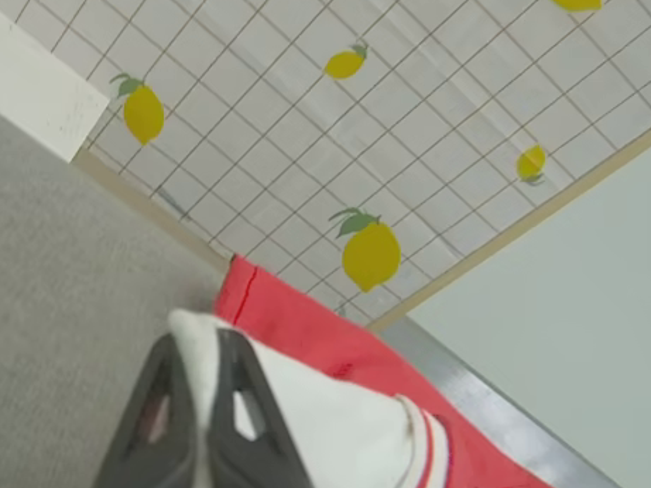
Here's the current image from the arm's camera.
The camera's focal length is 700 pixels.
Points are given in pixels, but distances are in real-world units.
| distance the spot at column 425, row 291 to the spot at column 34, row 81 | 22 in |
| distance the spot at column 572, row 466 to the spot at column 640, row 41 | 37 in |
| distance the spot at column 617, row 353 to the spot at column 117, row 353 | 46 in |
| far object the spot at column 34, row 81 vs the spot at column 572, row 466 | the spot at column 572, row 466 |
| more distant: the spot at column 617, row 353 or the spot at column 640, row 41 | the spot at column 617, row 353 |
